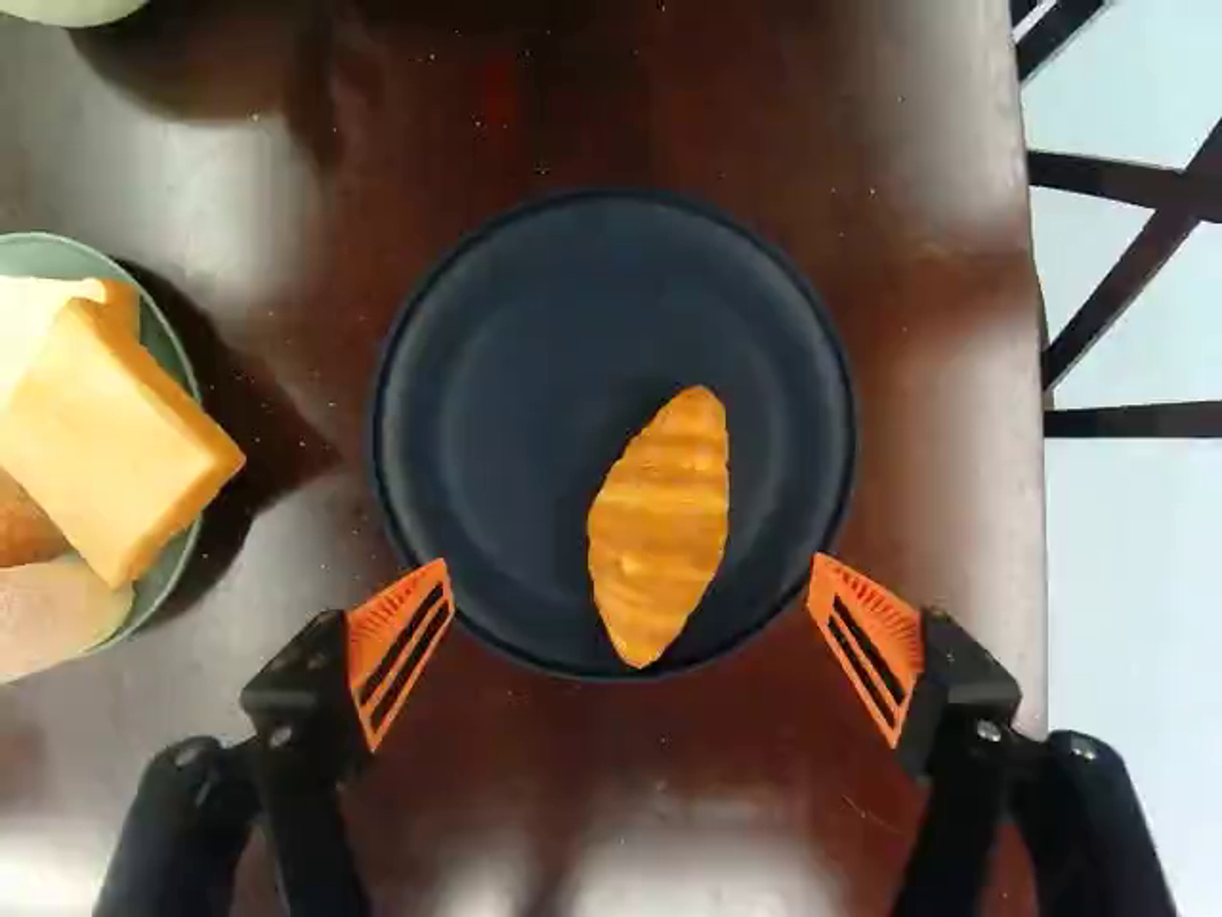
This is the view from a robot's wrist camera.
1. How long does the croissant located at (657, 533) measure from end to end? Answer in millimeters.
roughly 123 mm
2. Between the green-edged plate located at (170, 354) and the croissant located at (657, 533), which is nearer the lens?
the croissant
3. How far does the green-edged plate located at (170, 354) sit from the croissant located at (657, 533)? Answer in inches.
roughly 11.7 in
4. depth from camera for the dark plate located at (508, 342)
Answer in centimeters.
roughly 24.8 cm
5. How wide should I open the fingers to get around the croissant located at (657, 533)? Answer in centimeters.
roughly 6.9 cm
